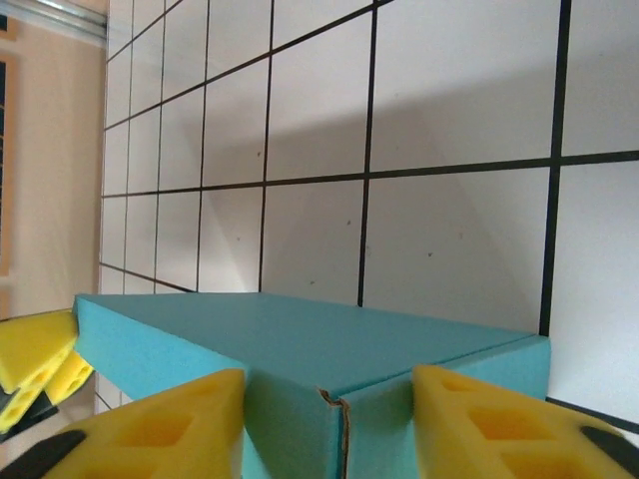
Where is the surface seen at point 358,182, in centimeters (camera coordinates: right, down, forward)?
(2.4, -3.7, 23.8)

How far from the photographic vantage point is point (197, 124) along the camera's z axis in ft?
1.25

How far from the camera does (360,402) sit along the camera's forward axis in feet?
0.26

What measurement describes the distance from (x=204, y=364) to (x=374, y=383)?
0.171ft

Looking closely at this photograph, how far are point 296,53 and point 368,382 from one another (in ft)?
0.84

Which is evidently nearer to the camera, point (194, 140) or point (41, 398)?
point (41, 398)

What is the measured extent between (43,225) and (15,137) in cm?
13.7

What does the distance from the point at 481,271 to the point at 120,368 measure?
165mm

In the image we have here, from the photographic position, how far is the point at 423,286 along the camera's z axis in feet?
0.68

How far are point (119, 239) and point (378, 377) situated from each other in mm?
532

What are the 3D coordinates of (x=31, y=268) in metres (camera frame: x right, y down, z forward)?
(-0.455, 0.040, 0.617)

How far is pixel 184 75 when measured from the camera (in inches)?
15.83

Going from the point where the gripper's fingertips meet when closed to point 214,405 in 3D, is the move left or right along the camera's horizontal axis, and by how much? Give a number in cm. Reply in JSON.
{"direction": "left", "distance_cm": 2.1}

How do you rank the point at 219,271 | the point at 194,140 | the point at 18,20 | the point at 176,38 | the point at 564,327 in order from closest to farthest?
the point at 564,327 < the point at 219,271 < the point at 194,140 < the point at 176,38 < the point at 18,20

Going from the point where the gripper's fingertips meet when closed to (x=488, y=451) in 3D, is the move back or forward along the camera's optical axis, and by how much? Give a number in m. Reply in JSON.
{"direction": "back", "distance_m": 0.037}

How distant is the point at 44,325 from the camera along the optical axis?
0.20m

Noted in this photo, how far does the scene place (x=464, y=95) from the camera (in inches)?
7.51

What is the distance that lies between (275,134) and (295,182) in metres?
0.04

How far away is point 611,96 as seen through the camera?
0.15 metres

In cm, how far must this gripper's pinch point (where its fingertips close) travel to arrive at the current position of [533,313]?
11.7

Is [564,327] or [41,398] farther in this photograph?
[41,398]

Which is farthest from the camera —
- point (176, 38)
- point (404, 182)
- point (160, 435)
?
point (176, 38)

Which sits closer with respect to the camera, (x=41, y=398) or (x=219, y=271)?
(x=41, y=398)

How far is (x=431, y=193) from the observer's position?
203 mm

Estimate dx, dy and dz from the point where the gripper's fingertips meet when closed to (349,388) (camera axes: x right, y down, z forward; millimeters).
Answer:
(4, -5, -12)

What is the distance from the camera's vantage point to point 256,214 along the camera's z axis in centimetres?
31.2

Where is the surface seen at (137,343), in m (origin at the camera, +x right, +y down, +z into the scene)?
(-0.069, 0.038, 0.149)
